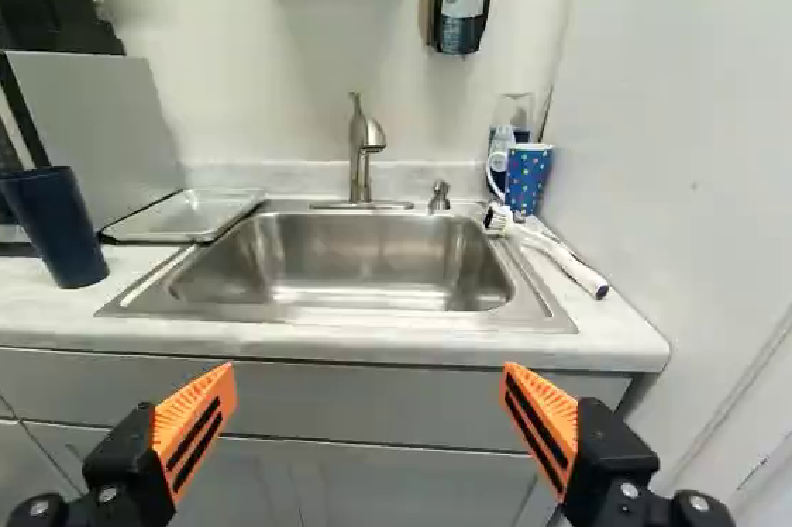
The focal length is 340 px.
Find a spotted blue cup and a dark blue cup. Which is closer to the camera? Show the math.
Spotted blue cup: at (529, 165), depth ≈ 68.9 cm
Dark blue cup: at (44, 197), depth ≈ 44.5 cm
Depths: 44.5 < 68.9
Closer to the camera: dark blue cup
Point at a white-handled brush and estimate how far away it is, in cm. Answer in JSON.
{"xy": [500, 224], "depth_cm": 63.3}
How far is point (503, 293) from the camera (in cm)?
51.0
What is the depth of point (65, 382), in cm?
48.0
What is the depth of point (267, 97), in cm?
83.0
